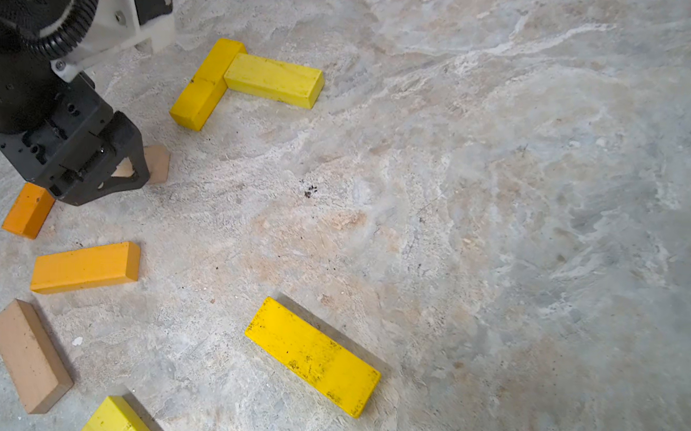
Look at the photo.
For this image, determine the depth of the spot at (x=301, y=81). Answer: 324 mm, roughly.
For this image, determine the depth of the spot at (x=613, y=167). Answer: 271 mm, roughly.
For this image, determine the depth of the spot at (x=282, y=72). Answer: 332 mm, roughly.
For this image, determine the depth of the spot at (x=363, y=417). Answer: 215 mm, roughly.
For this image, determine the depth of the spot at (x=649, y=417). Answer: 204 mm, roughly.
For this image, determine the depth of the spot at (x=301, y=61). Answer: 356 mm, roughly.
